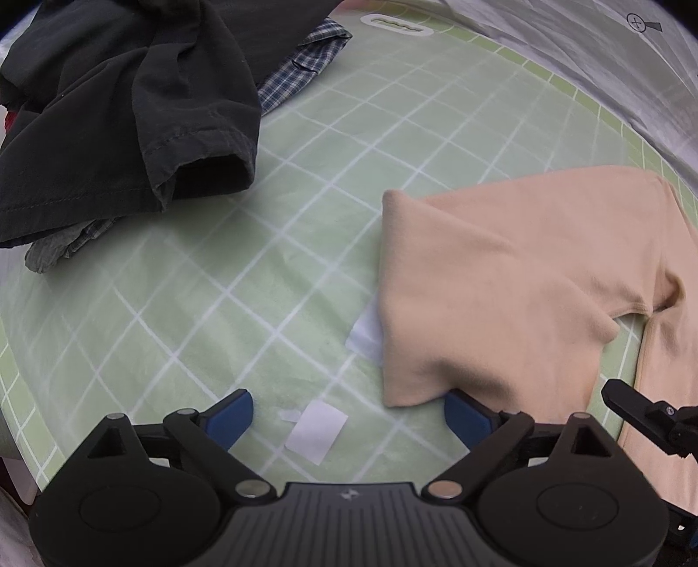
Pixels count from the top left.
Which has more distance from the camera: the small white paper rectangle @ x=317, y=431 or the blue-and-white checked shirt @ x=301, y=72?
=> blue-and-white checked shirt
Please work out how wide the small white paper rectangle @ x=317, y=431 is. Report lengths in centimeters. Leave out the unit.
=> 2
